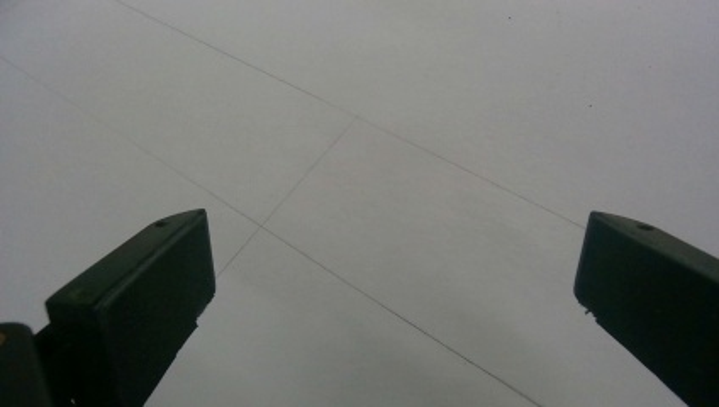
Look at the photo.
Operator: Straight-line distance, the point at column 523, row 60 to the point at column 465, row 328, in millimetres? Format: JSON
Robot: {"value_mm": 194}
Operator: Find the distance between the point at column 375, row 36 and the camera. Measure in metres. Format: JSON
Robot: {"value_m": 0.275}
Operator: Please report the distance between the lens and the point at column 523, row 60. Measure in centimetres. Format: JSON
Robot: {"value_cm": 26.0}
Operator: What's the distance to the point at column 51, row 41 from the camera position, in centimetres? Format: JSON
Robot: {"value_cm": 27.7}
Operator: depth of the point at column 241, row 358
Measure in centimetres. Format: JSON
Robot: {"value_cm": 16.7}
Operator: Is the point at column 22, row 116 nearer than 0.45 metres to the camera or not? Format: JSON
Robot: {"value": true}
